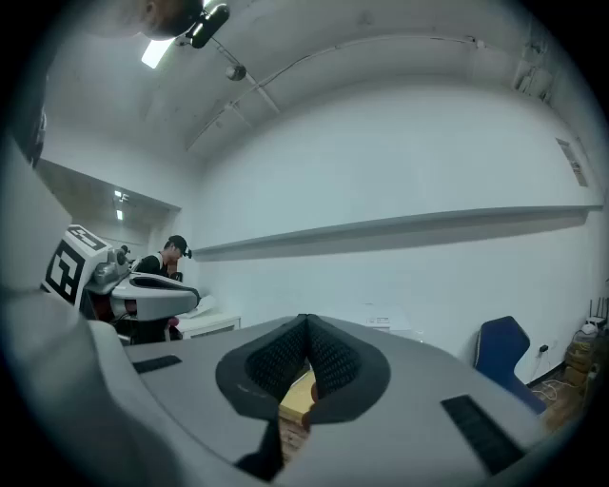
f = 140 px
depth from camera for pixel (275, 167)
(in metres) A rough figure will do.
approximately 1.22 m
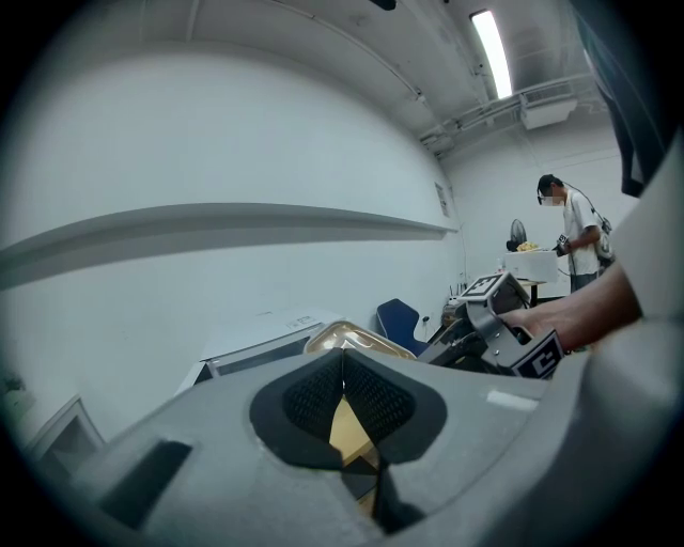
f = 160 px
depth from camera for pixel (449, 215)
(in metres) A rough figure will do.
approximately 2.36 m
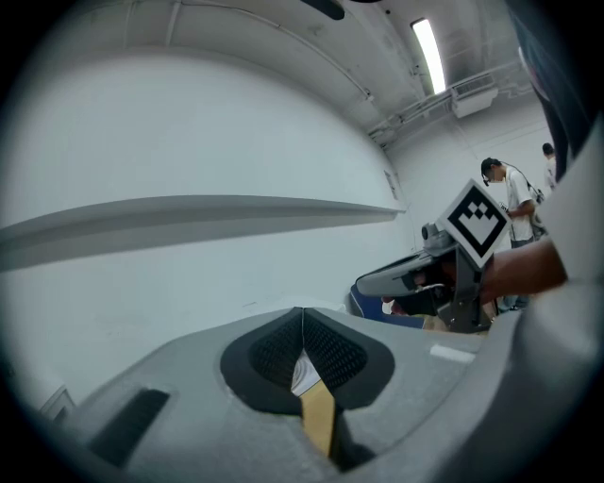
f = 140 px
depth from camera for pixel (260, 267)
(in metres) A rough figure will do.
approximately 0.73 m
